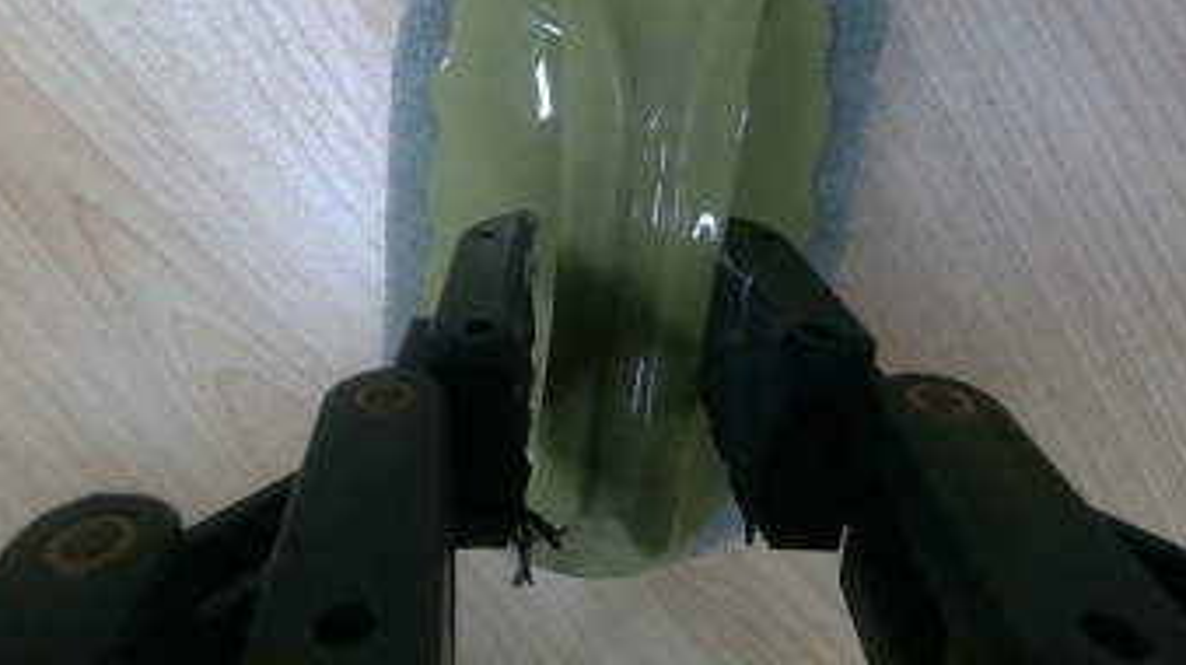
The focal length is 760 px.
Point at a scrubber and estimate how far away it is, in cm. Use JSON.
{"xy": [641, 29], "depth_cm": 9.1}
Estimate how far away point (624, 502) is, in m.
0.098
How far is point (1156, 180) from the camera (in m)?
0.144
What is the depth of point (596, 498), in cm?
9.8
